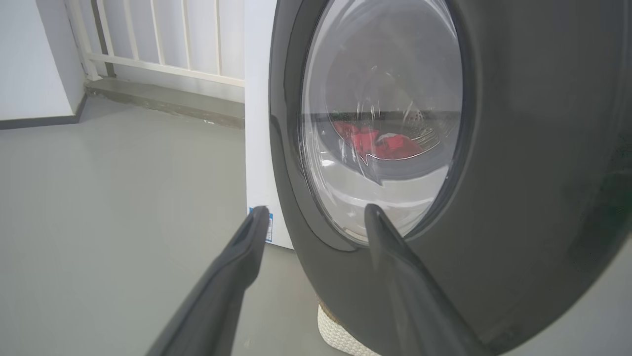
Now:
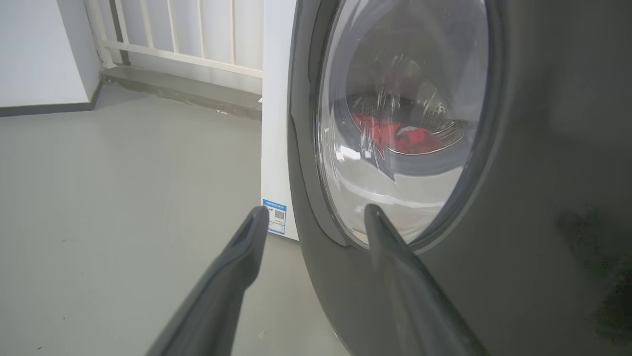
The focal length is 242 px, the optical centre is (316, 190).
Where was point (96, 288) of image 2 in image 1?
[80, 300]
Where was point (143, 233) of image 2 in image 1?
[129, 244]
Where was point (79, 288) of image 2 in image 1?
[64, 301]
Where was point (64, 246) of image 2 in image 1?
[48, 260]
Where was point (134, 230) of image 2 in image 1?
[120, 241]
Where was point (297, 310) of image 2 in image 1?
[286, 316]
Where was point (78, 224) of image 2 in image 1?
[63, 237]
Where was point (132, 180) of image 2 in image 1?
[118, 192]
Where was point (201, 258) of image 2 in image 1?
[188, 267]
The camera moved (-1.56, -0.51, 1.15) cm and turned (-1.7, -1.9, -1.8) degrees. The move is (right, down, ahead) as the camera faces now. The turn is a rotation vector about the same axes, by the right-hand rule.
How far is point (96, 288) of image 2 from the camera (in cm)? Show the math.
Match in image 1: (80, 300)
Lens distortion: too large to triangulate
Depth: about 45.2 cm
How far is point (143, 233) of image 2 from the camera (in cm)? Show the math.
Match in image 1: (129, 244)
Lens distortion: small
Without the rotation = (129, 244) rotated by (1.7, 1.9, 1.8) degrees = (141, 230)
Disparity in y = 230 - 233 = -3 px, too small to triangulate
Depth: about 56.9 cm
